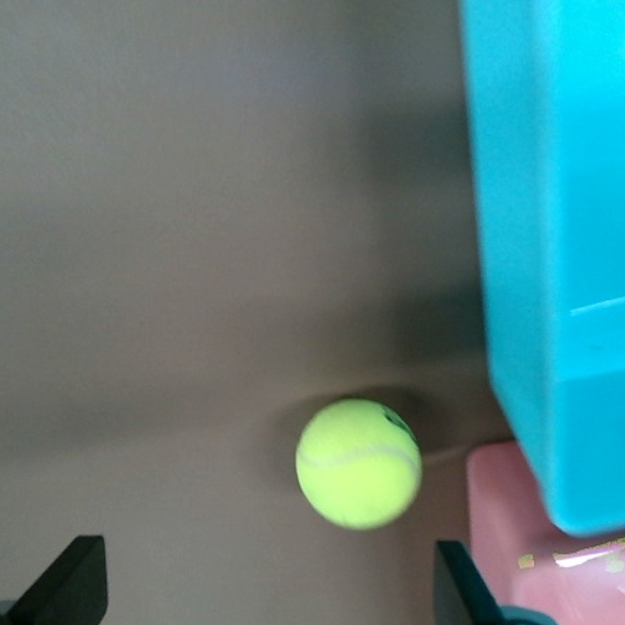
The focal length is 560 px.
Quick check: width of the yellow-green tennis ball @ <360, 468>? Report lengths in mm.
66 mm
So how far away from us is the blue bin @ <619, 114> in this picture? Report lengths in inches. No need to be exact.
11 in
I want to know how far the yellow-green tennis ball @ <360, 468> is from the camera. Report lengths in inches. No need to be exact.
11 in
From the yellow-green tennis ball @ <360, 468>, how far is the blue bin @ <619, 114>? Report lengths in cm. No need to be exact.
22 cm
